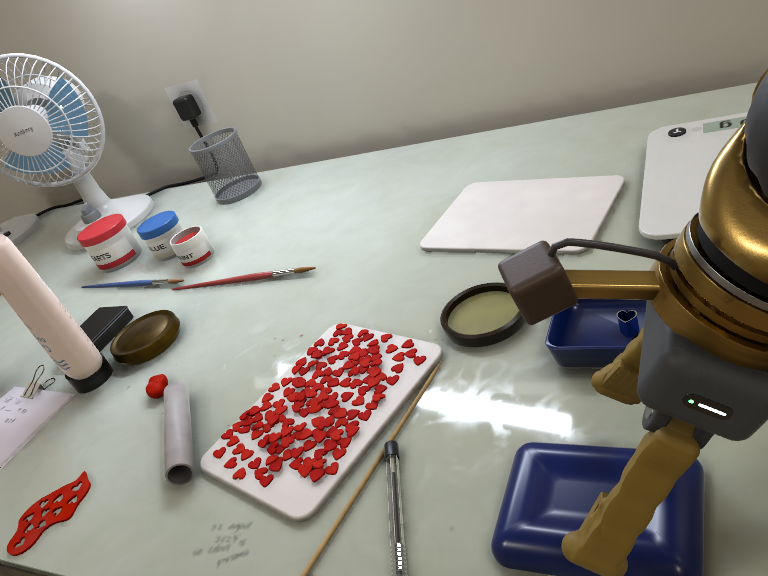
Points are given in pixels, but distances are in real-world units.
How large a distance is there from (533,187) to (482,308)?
21.6 centimetres

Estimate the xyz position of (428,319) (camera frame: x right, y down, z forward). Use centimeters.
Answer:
(4.2, 3.0, 61.5)

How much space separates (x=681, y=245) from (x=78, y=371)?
0.627 m

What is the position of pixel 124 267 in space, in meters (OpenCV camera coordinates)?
(-0.394, -0.031, 0.994)

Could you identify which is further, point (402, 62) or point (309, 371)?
point (402, 62)

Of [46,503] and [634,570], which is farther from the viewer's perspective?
[46,503]

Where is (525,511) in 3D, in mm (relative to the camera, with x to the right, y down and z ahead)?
(85, 135, 394)

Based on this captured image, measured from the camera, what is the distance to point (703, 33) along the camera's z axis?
0.798 metres

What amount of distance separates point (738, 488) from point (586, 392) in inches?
4.74

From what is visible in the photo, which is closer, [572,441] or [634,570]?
[634,570]

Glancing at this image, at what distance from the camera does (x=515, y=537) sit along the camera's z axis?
0.383m

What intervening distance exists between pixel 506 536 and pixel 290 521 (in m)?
0.166

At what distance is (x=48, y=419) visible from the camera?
70.5 centimetres

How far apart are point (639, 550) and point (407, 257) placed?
0.426 m

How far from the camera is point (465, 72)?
93.7 centimetres

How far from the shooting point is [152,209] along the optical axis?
117.8cm

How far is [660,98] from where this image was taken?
2.830ft

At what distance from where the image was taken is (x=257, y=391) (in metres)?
0.616

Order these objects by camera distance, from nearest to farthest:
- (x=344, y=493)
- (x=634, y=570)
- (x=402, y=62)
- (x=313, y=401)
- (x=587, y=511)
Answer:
1. (x=634, y=570)
2. (x=587, y=511)
3. (x=344, y=493)
4. (x=313, y=401)
5. (x=402, y=62)

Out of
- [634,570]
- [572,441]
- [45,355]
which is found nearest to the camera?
[634,570]

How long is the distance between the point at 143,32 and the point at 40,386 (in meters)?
0.638

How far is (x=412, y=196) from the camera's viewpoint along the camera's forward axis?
0.845 meters

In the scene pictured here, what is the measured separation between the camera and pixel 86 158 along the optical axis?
1.147 meters
